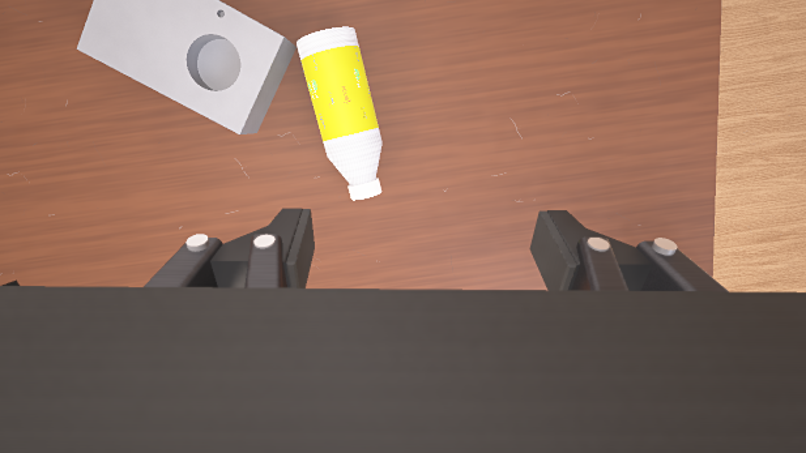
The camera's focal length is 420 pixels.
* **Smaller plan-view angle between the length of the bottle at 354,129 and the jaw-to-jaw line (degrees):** 76
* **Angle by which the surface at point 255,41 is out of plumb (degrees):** 90
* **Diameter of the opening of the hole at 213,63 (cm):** 4.5
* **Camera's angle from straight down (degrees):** 14
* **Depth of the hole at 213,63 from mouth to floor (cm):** 2.1
